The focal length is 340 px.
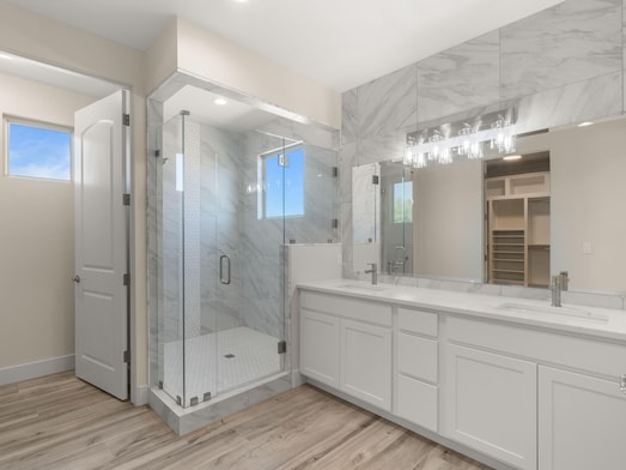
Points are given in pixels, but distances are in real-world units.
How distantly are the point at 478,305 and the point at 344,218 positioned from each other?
1550mm

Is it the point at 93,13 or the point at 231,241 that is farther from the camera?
the point at 231,241

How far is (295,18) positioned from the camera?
234cm

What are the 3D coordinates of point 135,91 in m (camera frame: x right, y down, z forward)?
(-1.38, -1.11, 2.57)

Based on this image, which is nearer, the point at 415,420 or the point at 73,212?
the point at 415,420

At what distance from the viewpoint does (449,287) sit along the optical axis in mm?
2725

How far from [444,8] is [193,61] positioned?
66.6 inches

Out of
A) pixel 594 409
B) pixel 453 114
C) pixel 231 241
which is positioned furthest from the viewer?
pixel 231 241

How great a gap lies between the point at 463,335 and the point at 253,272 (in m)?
2.16

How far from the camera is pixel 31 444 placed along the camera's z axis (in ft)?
6.56

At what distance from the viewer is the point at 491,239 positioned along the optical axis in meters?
2.54

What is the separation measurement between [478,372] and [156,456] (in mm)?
1899

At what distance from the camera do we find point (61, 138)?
319 cm

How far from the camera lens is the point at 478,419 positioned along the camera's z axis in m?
1.97

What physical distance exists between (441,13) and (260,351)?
10.2 feet

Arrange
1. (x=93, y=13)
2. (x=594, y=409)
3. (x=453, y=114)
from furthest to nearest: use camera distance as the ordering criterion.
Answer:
(x=453, y=114)
(x=93, y=13)
(x=594, y=409)

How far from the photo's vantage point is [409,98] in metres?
2.95

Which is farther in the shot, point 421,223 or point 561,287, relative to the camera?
point 421,223

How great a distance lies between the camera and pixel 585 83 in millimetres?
2201

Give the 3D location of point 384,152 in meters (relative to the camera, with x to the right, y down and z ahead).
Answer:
(0.62, -0.72, 3.10)

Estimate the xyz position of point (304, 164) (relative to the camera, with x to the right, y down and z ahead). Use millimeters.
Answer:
(-95, -707, 3484)

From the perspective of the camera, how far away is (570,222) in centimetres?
224

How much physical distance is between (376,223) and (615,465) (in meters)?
2.08
